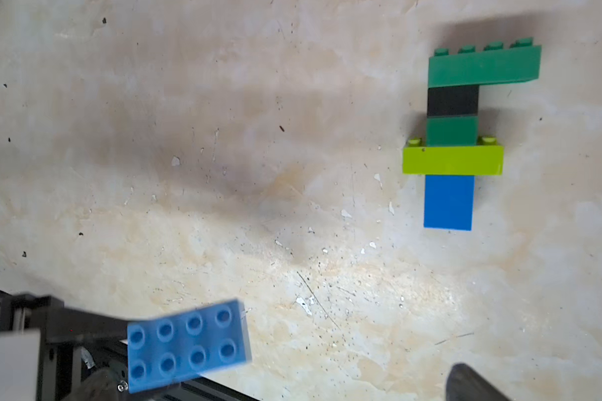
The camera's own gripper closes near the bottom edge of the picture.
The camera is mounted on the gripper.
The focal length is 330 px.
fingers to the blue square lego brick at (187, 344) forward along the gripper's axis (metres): 0.066
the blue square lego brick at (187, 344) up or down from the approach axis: down
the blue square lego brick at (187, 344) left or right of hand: left
